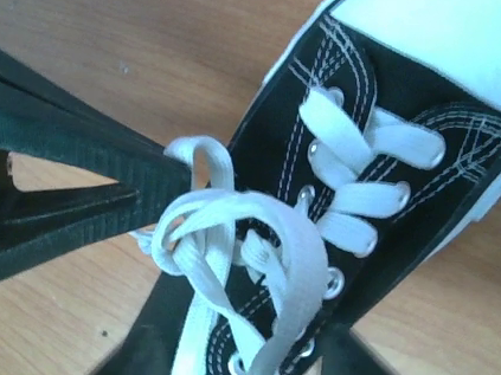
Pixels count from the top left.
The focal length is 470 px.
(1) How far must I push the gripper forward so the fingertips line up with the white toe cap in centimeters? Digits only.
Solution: 7.9
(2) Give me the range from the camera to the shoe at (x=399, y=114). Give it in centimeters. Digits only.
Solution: 14.2
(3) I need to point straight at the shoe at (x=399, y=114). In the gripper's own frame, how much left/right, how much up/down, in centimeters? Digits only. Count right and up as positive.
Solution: [4.8, 3.0]
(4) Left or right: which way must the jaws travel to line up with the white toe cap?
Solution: right
